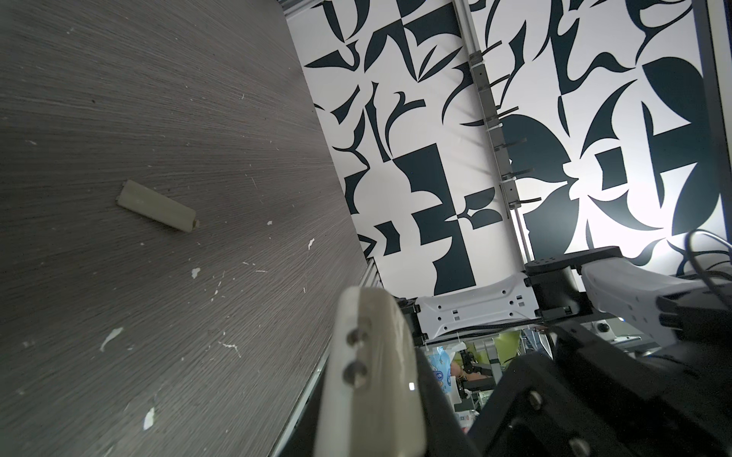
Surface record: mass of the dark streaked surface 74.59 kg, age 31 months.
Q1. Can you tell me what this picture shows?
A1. A tilted wrist-camera view shows a pale gripper finger over a dark, streaked surface with a small beige piece and white flecks on it, beside a black-and-white patterned wall and parts of a robot arm.

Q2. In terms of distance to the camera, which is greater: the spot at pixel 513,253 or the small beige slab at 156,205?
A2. the spot at pixel 513,253

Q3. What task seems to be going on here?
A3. The robot may be about to pick something up, but a single still doesn't make the task certain.

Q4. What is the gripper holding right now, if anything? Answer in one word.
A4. Nothing

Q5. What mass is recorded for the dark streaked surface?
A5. The recorded mass is 74.59 kg.

